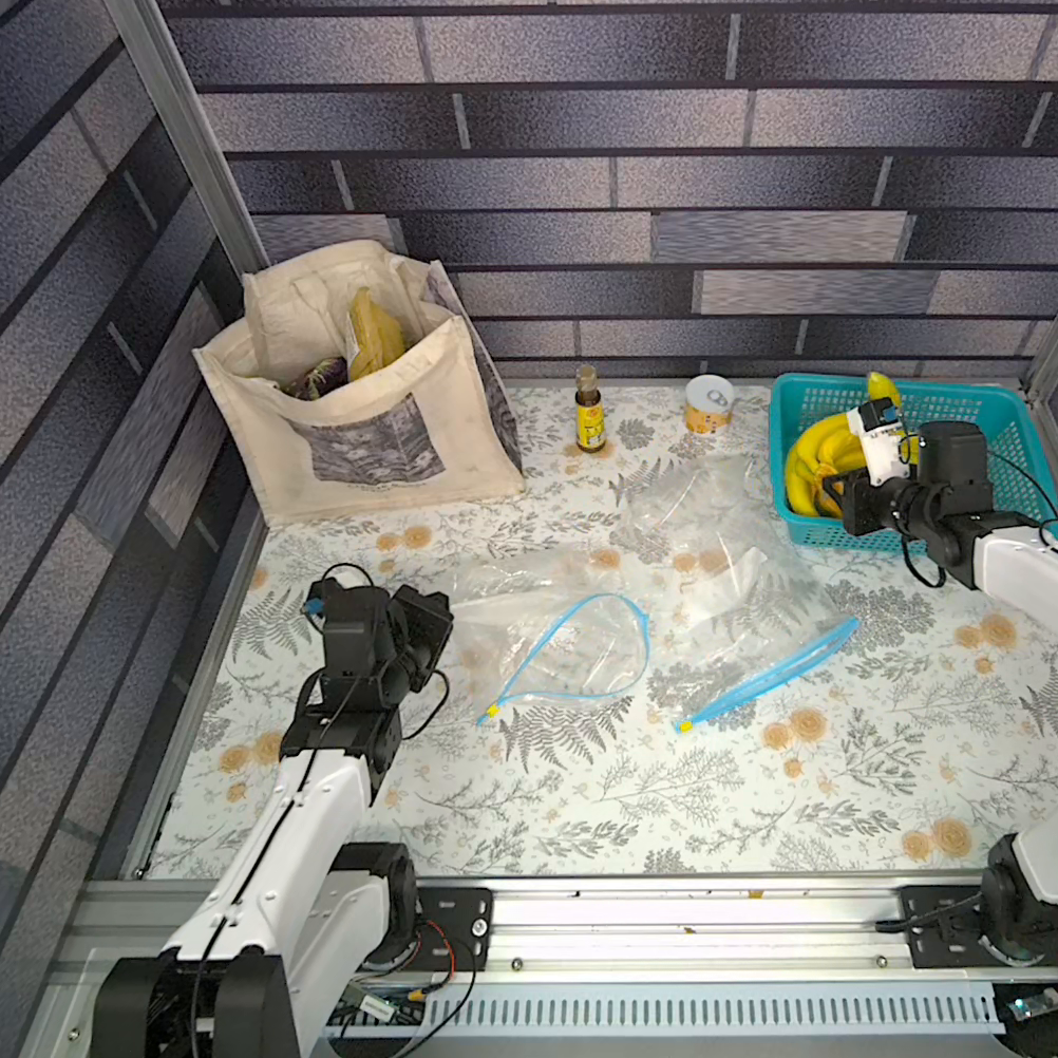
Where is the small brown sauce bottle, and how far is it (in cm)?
(590, 401), 107.7 cm
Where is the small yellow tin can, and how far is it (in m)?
(707, 397), 1.137 m
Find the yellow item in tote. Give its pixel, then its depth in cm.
(381, 336), 96.9 cm
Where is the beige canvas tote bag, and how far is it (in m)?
(356, 380), 0.855 m
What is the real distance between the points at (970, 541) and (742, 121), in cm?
58.3
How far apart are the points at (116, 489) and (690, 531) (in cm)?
67.3
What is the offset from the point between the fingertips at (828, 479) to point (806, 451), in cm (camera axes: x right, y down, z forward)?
-2.0, -3.5, 3.3
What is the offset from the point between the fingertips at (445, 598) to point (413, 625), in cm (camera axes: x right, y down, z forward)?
-0.6, 0.8, -10.4
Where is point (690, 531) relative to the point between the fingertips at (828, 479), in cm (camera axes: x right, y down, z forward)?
-16.4, 7.4, 10.0
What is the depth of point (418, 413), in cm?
91.6
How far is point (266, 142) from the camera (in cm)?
95.3
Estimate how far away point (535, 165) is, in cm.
98.7
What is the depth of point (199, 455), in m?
0.976
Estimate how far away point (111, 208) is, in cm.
80.7
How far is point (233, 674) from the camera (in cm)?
92.4
